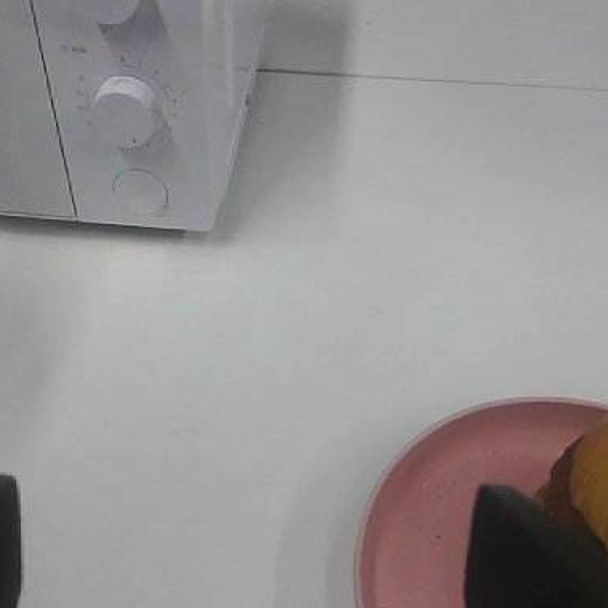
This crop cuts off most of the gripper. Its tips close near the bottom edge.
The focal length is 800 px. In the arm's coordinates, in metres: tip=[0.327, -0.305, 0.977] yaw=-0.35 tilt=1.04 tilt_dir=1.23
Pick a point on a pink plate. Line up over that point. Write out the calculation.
Pink plate: pixel (504, 444)
Going straight down, the gripper lands: below the picture
Gap right in the picture: about 0.126 m
Gap up in the picture: about 0.161 m
Picture right, in the arm's axes = (cos(yaw), sin(yaw)) = (cos(-0.35), sin(-0.35)) = (0.939, -0.343)
Picture up, in the arm's axes = (-sin(yaw), cos(yaw)) = (0.343, 0.939)
Move = gap right * picture right + gap up * picture up = 0.126 * (0.939, -0.343) + 0.161 * (0.343, 0.939) = (0.174, 0.108) m
New position = tip + move = (0.327, -0.305) + (0.174, 0.108) = (0.501, -0.197) m
Distance to move = sqrt(0.174^2 + 0.108^2) = 0.205 m
Lined up before the move (within 0.02 m)? 0.205 >= 0.02, so no
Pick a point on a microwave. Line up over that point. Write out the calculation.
Microwave: pixel (71, 96)
Going straight down, the gripper lands: below the picture
Gap right in the picture: about -0.103 m
Gap up in the picture: about 0.353 m
Picture right, in the arm's axes = (cos(yaw), sin(yaw)) = (cos(-0.35), sin(-0.35)) = (0.939, -0.343)
Picture up, in the arm's axes = (-sin(yaw), cos(yaw)) = (0.343, 0.939)
Move = gap right * picture right + gap up * picture up = -0.103 * (0.939, -0.343) + 0.353 * (0.343, 0.939) = (0.024, 0.367) m
New position = tip + move = (0.327, -0.305) + (0.024, 0.367) = (0.351, 0.062) m
Distance to move = sqrt(0.024^2 + 0.367^2) = 0.368 m
Lined up before the move (within 0.02 m)? 0.368 >= 0.02, so no
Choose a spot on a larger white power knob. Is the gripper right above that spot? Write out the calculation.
Larger white power knob: pixel (128, 117)
Going straight down, the gripper lands: below the picture
Gap right in the picture: about -0.069 m
Gap up in the picture: about 0.334 m
Picture right, in the arm's axes = (cos(yaw), sin(yaw)) = (cos(-0.35), sin(-0.35)) = (0.939, -0.343)
Picture up, in the arm's axes = (-sin(yaw), cos(yaw)) = (0.343, 0.939)
Move = gap right * picture right + gap up * picture up = -0.069 * (0.939, -0.343) + 0.334 * (0.343, 0.939) = (0.050, 0.337) m
New position = tip + move = (0.327, -0.305) + (0.050, 0.337) = (0.377, 0.032) m
Distance to move = sqrt(0.050^2 + 0.337^2) = 0.341 m
Lined up (within 0.02 m)? 0.341 >= 0.02, so no
